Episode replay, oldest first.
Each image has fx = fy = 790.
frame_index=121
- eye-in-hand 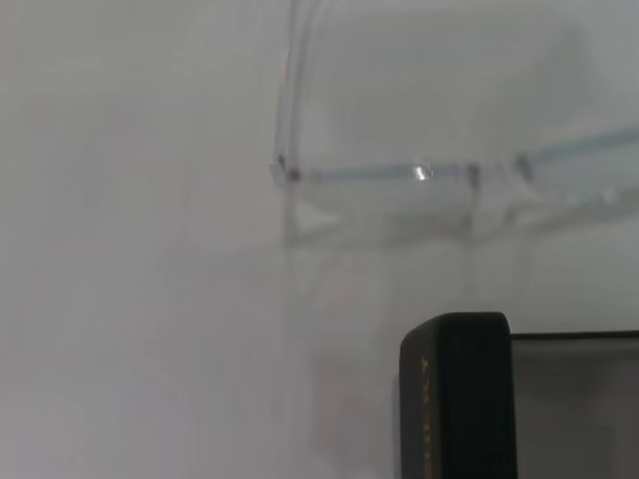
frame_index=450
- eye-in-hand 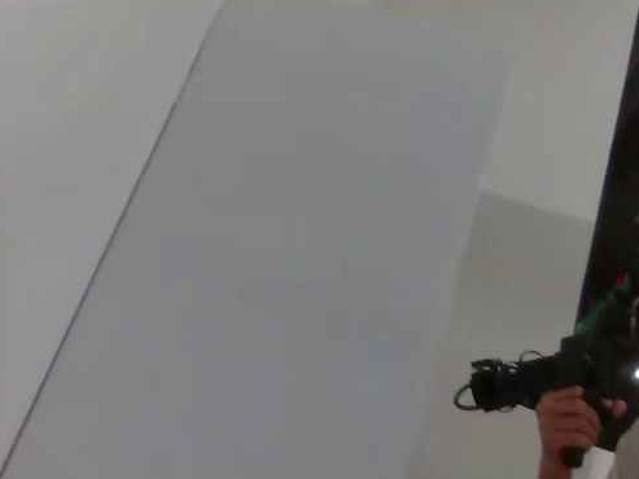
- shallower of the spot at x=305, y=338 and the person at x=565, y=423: spot at x=305, y=338
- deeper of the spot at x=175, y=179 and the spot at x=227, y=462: spot at x=175, y=179
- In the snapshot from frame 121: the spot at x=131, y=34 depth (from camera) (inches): 14.3
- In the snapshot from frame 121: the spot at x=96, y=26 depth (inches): 14.7
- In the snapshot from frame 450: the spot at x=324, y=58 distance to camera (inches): 40.2
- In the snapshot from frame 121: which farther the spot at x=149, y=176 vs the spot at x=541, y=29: spot at x=149, y=176
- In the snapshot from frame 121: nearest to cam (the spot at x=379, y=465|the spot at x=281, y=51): spot at x=379, y=465
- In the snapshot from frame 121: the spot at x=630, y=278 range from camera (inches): 10.3
